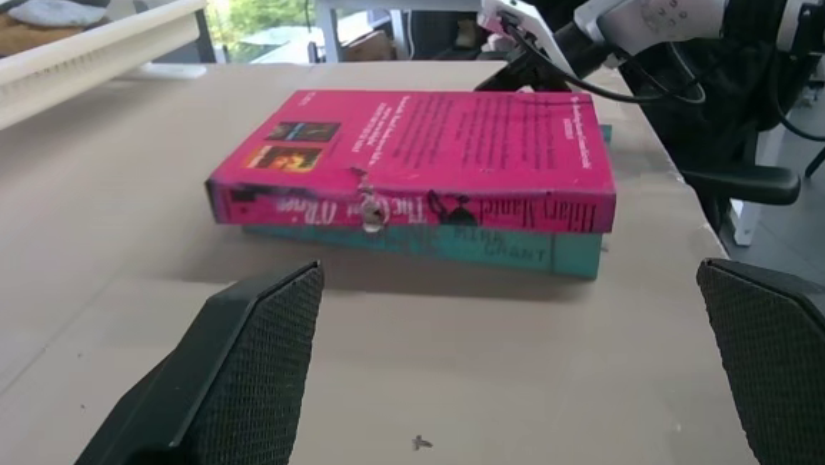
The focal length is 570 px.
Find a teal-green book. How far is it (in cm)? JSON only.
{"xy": [472, 248], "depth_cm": 33.3}
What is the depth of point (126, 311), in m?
0.310
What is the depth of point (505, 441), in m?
0.231
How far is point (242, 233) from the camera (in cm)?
37.3
